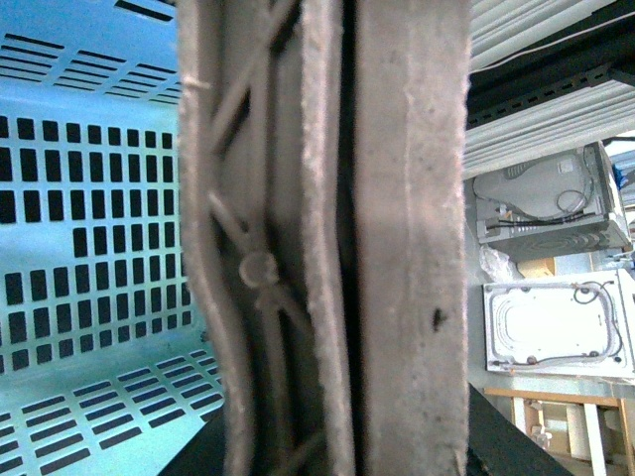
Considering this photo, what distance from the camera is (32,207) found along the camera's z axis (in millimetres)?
258

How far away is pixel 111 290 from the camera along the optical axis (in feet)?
0.981

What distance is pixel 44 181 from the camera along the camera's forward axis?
0.854 feet

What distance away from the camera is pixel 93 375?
0.294 m

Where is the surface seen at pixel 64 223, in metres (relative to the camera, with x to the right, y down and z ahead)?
(-0.175, -0.013, 0.272)

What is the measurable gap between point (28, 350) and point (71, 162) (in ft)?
0.432

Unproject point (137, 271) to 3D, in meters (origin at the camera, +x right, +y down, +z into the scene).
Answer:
(-0.142, 0.023, 0.311)

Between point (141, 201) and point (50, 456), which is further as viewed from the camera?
point (141, 201)

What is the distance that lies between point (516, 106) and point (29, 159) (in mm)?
706

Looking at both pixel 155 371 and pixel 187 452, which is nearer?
pixel 187 452

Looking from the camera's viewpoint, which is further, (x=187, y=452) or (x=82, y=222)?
(x=82, y=222)

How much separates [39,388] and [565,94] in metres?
0.762

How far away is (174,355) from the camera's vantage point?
33.3cm

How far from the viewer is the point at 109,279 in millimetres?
297

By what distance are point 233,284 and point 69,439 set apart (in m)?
0.232

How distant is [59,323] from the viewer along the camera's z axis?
0.277 meters

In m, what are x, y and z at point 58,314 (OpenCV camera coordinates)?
(-0.183, 0.051, 0.277)

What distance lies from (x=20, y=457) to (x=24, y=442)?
1.2 centimetres

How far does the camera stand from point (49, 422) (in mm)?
250

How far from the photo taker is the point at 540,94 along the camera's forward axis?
645 mm

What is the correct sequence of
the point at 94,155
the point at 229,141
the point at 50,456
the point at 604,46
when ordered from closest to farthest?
the point at 229,141 → the point at 50,456 → the point at 94,155 → the point at 604,46

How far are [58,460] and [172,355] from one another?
117 mm

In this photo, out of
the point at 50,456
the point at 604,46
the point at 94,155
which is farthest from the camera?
the point at 604,46
